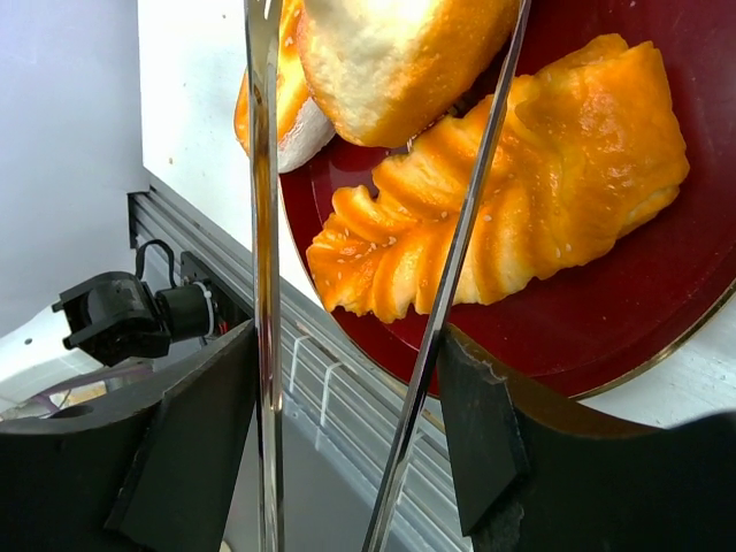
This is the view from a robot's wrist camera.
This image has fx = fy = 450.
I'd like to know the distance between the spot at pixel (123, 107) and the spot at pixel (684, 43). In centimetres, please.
Somewhere around 70.0 centimetres.
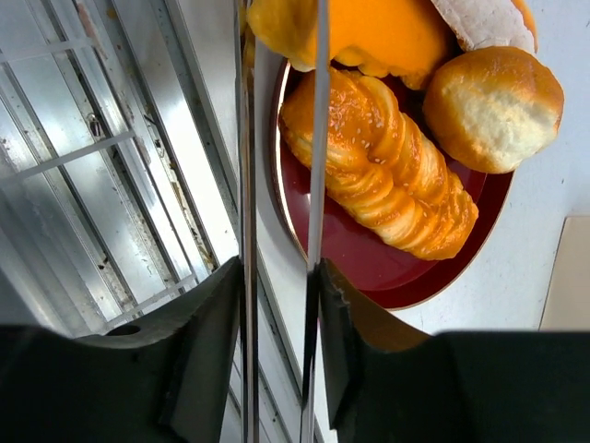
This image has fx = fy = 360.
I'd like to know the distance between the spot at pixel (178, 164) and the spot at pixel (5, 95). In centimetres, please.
Somewhere around 9.0 centimetres.
